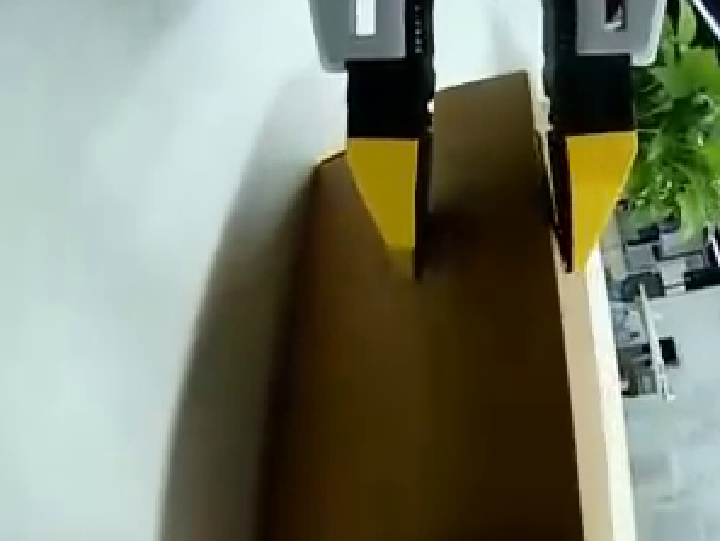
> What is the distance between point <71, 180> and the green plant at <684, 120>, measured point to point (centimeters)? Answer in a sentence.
My estimate is 69.6 centimeters.
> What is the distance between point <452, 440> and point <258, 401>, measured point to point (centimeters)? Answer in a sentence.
My estimate is 8.4 centimeters.
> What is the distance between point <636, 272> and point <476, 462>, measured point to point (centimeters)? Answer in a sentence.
My estimate is 552.2 centimeters.
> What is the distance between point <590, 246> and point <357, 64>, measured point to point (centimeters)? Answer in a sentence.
My estimate is 9.4 centimeters.
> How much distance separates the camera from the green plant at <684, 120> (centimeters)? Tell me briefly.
56.9 centimeters, roughly.
